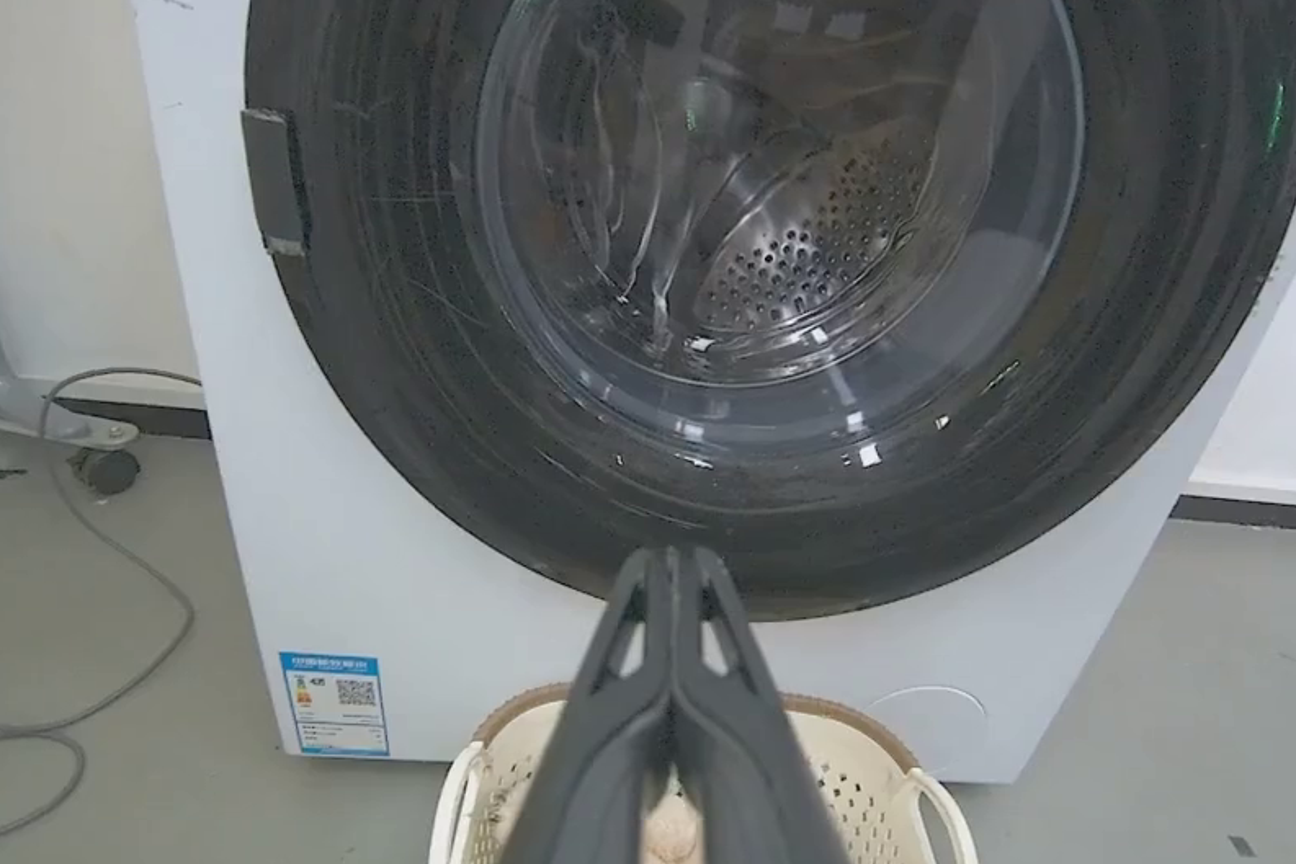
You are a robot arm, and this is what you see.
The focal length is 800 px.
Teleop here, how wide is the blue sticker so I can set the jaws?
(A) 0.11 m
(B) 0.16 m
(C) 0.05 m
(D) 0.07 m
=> D
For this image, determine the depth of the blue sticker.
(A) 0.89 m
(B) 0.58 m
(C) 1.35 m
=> B
